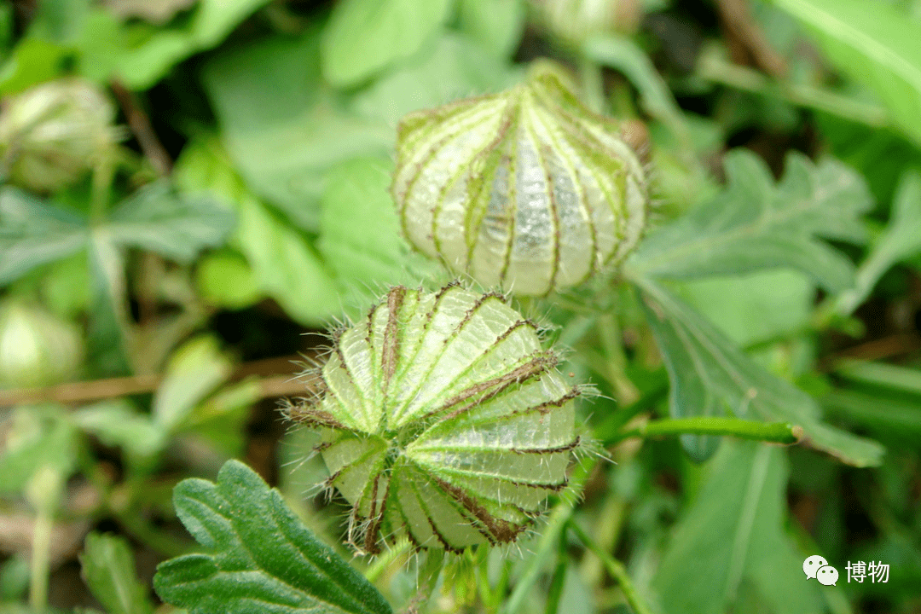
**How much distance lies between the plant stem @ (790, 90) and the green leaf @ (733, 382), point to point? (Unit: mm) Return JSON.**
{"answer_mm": 59}

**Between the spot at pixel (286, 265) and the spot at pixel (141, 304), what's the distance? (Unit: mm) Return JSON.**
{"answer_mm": 19}

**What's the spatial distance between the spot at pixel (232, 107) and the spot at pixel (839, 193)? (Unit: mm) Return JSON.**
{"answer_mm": 61}

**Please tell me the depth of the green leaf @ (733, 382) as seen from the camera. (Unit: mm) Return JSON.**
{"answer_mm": 68}

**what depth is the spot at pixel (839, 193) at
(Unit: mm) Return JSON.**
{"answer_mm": 81}

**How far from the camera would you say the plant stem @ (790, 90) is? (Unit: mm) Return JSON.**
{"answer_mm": 113}

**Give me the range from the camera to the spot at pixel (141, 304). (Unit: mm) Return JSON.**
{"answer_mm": 103}

